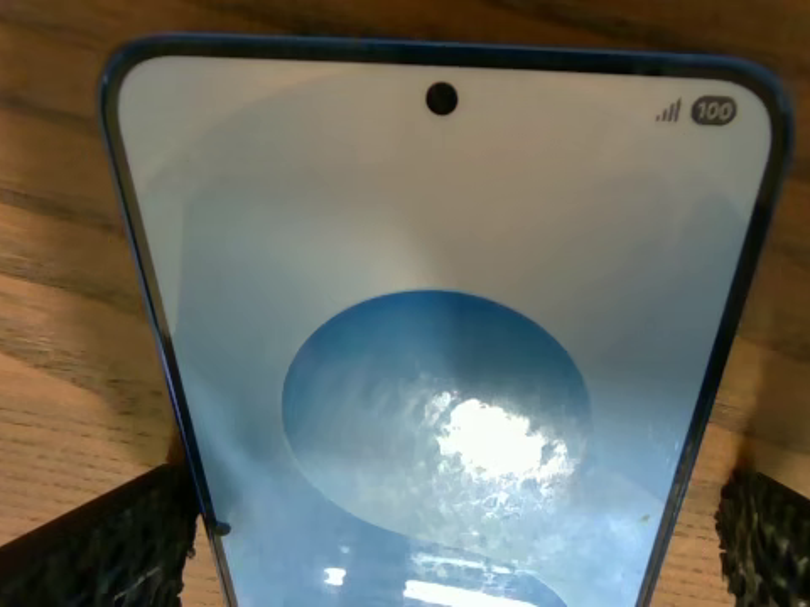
1. what correction lines the end effector up with the phone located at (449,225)? horizontal and vertical
Give it in m.
left 0.001 m; up 0.052 m
2. What's the z-distance of the phone from the camera in m?
approximately 0.066 m
